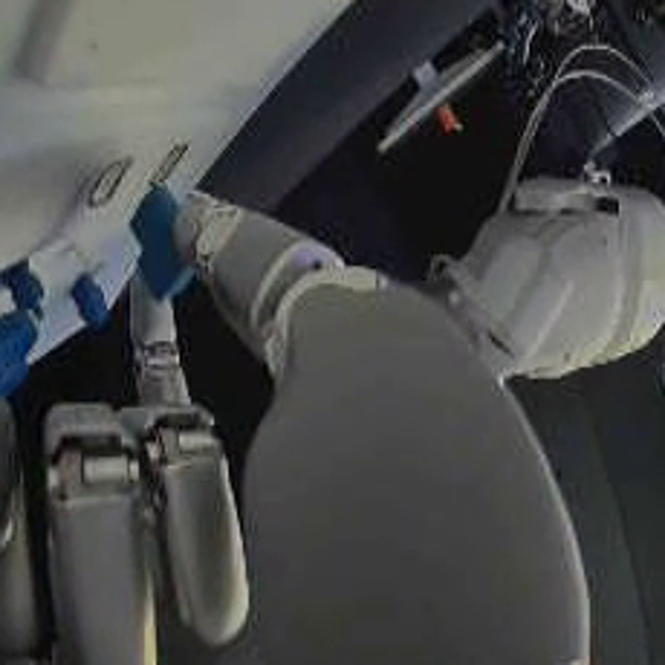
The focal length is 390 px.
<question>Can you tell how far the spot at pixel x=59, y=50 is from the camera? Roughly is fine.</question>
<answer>6 centimeters.</answer>
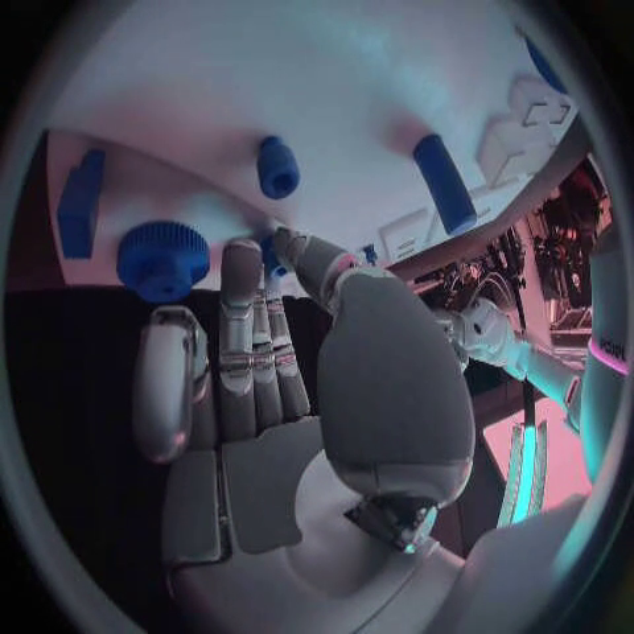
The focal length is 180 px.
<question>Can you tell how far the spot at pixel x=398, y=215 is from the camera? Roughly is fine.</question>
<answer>14 centimeters.</answer>
